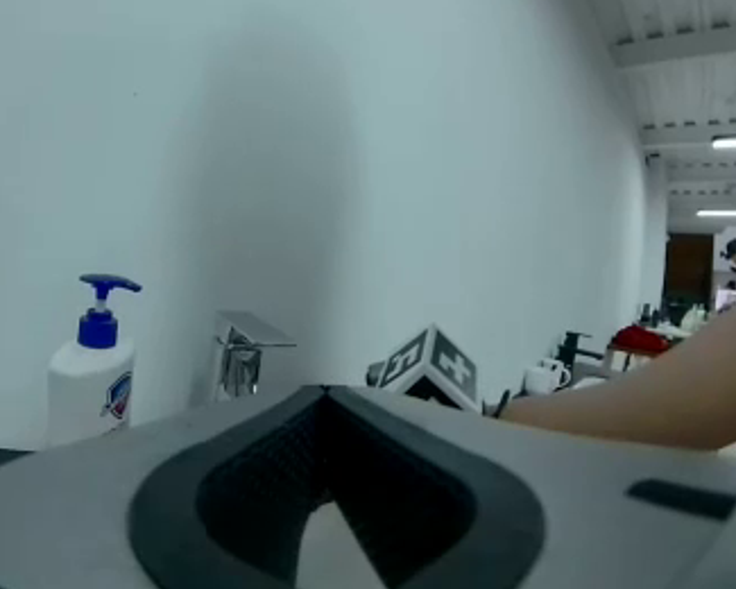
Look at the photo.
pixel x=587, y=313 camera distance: 1.550 m
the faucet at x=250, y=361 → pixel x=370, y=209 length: 0.285 m
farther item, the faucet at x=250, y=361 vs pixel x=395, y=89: pixel x=395, y=89
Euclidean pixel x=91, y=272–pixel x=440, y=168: 0.560 m
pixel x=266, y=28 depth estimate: 0.323 m
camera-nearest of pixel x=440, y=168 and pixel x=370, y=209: pixel x=370, y=209
